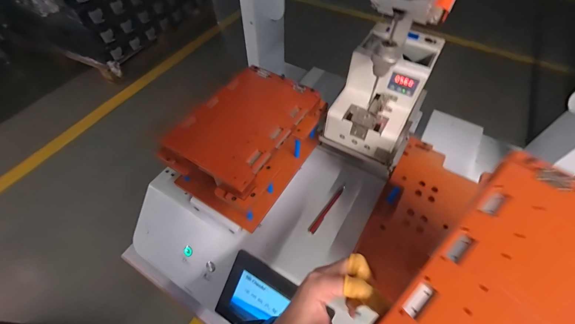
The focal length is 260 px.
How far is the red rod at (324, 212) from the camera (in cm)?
54.6
